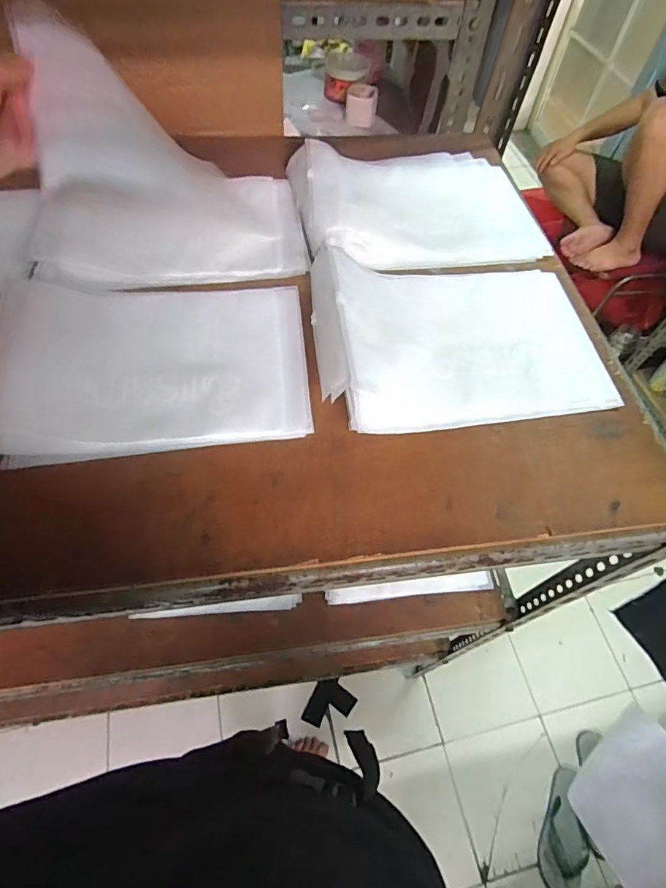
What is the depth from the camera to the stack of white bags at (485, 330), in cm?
44.8
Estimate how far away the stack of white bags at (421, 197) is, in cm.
56.7
